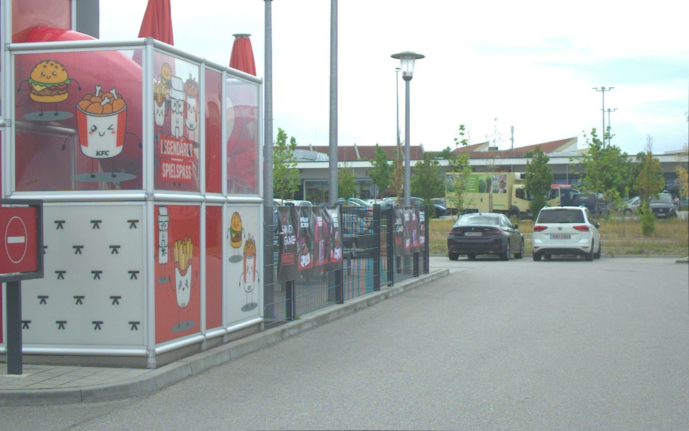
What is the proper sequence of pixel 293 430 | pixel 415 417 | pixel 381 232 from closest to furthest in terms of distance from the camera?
1. pixel 293 430
2. pixel 415 417
3. pixel 381 232

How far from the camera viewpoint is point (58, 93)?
970cm

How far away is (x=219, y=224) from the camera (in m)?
10.9

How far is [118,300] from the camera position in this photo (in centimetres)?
961

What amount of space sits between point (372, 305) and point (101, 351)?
711 cm

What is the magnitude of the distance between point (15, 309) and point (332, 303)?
5.72 m

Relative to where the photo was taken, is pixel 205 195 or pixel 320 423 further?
pixel 205 195

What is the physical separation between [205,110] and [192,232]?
1076 millimetres

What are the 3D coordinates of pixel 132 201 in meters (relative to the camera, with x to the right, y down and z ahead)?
(-1.62, -0.08, 9.55)

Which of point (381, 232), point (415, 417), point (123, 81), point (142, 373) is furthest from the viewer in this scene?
point (381, 232)

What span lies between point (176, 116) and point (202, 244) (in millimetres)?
1095

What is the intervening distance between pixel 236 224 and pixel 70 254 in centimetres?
204

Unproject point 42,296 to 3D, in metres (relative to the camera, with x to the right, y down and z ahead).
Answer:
(-2.38, 0.67, 9.76)

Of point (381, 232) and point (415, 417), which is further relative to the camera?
point (381, 232)

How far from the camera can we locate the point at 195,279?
10.3m

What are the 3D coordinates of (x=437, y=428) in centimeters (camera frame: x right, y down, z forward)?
(63, 143, 812)

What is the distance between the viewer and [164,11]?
16778mm

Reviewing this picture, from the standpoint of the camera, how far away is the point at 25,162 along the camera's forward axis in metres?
9.92

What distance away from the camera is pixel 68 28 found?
35.1 feet

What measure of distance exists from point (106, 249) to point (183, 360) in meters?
1.14

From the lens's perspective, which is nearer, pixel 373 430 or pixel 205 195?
pixel 373 430

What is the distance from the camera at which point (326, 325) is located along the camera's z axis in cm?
1396

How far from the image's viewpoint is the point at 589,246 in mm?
35814
